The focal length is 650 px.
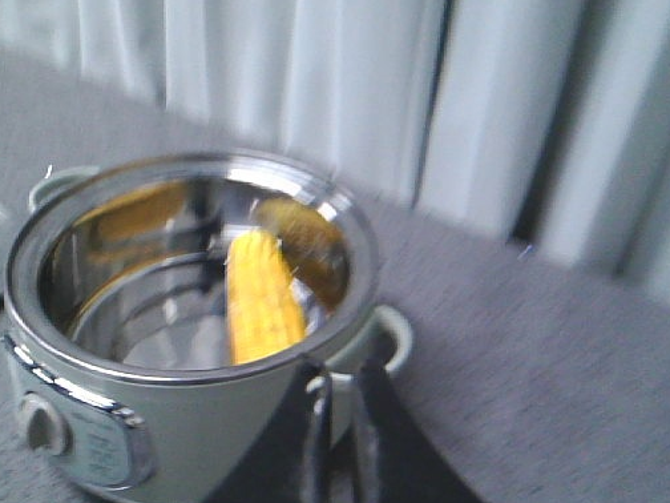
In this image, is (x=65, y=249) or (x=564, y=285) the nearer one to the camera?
(x=65, y=249)

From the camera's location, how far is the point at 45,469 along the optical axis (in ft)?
1.462

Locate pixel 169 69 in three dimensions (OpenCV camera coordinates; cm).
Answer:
(-21.3, -23.4, 83.4)

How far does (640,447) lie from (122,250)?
413 mm

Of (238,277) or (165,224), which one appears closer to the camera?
(238,277)

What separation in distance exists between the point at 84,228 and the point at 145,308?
8.5 cm

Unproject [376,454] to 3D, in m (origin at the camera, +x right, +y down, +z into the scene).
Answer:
(0.005, 0.024, 0.080)

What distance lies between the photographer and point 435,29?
24.50 inches

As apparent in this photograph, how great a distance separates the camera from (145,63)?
853 millimetres

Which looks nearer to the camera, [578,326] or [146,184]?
[146,184]

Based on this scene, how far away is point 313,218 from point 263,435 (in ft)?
1.313

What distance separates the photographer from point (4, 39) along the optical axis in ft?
3.234

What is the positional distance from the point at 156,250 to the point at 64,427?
0.608ft

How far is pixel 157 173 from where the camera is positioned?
498 millimetres

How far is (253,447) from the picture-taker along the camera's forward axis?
8.2 centimetres

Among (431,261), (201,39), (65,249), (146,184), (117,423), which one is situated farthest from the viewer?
(201,39)

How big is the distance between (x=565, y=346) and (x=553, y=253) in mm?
137

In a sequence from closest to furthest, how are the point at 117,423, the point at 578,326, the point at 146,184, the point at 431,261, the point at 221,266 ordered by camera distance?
the point at 117,423 → the point at 146,184 → the point at 221,266 → the point at 578,326 → the point at 431,261

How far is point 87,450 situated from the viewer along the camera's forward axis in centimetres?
36.3

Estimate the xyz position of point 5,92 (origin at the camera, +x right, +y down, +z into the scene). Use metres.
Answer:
(-0.433, -0.210, 0.862)

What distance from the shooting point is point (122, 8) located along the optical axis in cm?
80.5

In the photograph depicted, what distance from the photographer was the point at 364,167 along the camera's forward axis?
28.79 inches

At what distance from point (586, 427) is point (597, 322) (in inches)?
4.98
